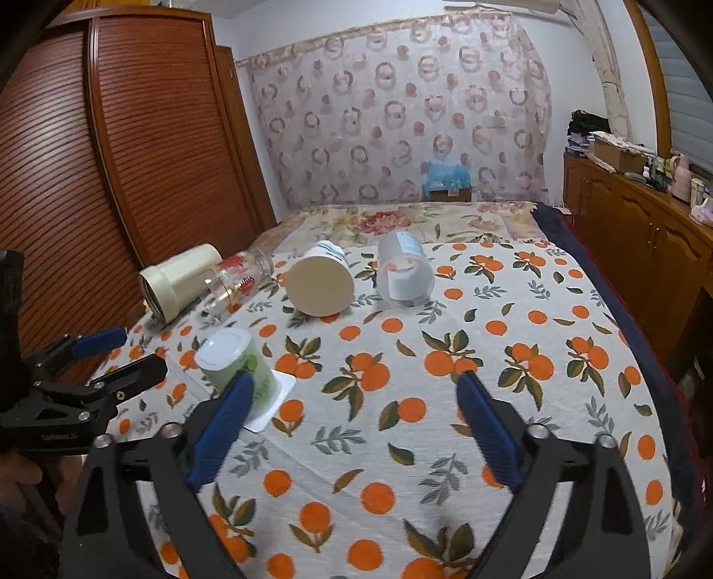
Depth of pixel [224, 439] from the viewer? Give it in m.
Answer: 0.075 meters
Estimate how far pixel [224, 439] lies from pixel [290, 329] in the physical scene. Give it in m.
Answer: 0.218 meters
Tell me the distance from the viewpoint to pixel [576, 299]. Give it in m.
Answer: 0.231 meters
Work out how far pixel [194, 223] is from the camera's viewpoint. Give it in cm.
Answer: 99.2 centimeters
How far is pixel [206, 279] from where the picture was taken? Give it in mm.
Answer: 312 millimeters
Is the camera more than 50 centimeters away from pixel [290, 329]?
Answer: No
